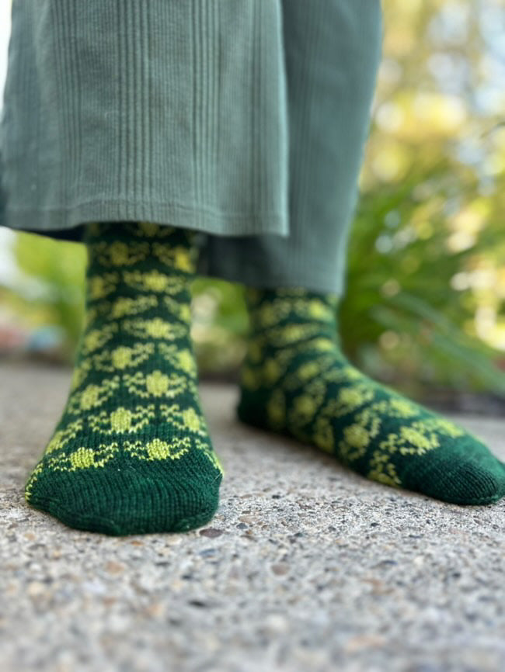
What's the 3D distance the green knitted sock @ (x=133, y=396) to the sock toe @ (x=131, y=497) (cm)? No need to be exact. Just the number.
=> 8
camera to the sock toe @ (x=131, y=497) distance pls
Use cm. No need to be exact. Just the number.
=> 44
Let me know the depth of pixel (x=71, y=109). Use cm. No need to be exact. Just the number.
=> 49
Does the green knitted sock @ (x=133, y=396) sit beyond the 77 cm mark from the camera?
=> nope
